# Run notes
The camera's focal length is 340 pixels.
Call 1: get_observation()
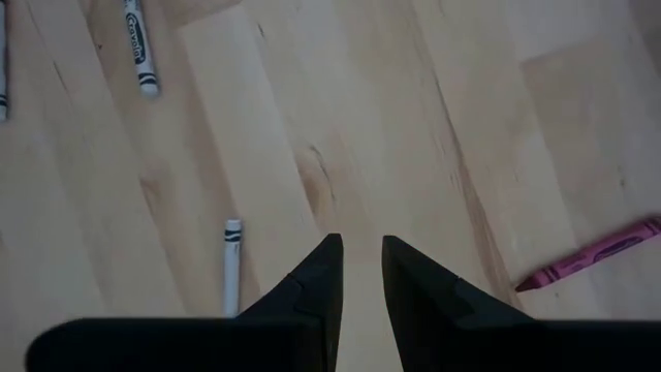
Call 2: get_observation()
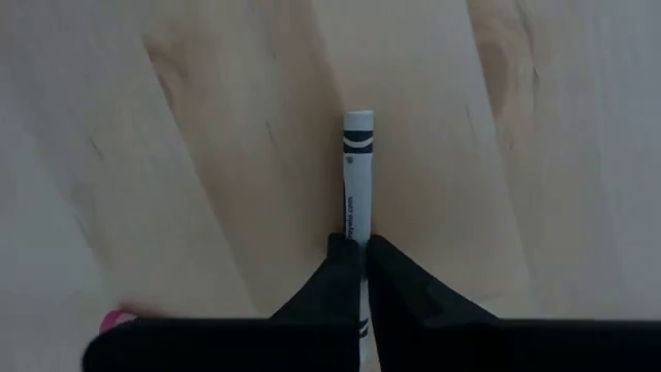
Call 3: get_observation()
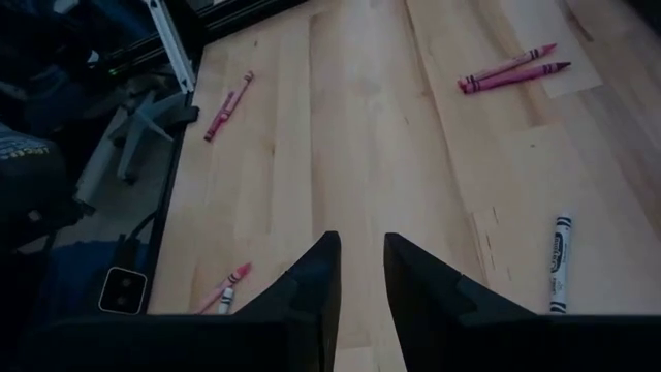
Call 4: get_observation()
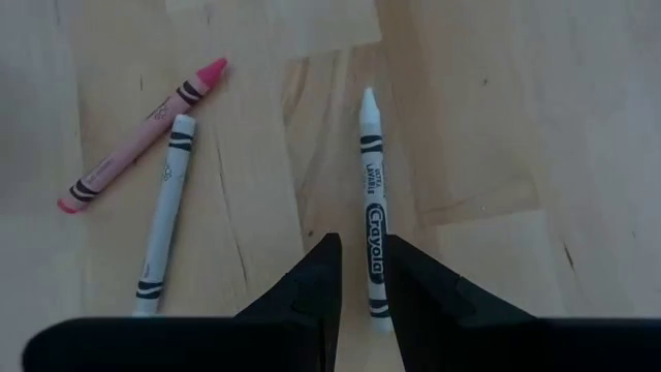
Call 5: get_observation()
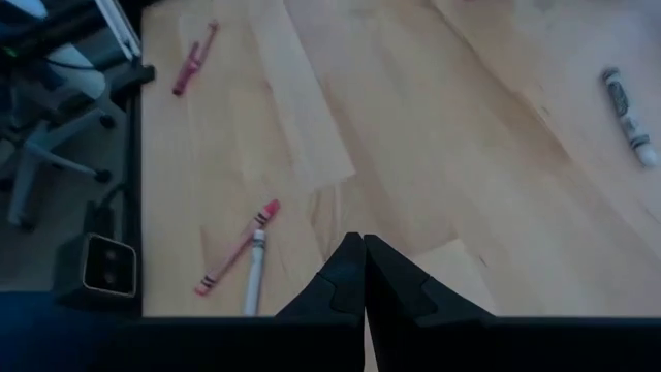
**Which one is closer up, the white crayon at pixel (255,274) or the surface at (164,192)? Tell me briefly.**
The white crayon at pixel (255,274).

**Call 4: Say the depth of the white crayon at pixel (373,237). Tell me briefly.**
0.126 m from the camera.

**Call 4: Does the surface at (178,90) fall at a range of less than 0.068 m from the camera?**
No.

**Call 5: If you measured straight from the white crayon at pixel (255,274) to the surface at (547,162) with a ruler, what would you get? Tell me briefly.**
Somewhere around 0.222 m.

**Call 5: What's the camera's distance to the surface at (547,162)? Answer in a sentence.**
The depth is 0.233 m.

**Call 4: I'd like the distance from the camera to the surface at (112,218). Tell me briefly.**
0.143 m or so.

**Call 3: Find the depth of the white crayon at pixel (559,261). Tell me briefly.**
Close to 0.231 m.

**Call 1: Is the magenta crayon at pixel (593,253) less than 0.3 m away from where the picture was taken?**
Yes.

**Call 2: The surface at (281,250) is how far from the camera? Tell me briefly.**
Maybe 0.107 m.

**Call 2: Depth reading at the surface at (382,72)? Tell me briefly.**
Roughly 0.095 m.

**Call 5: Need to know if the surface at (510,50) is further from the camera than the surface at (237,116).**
No.

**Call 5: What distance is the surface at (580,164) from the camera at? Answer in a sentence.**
The camera is 0.226 m from the surface at (580,164).

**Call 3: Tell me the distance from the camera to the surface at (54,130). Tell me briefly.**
Around 1.623 m.

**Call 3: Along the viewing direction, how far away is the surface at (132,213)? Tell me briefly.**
Estimated at 1.782 m.

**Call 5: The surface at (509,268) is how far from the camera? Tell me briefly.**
0.209 m from the camera.

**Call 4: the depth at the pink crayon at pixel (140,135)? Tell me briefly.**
Somewhere near 0.141 m.

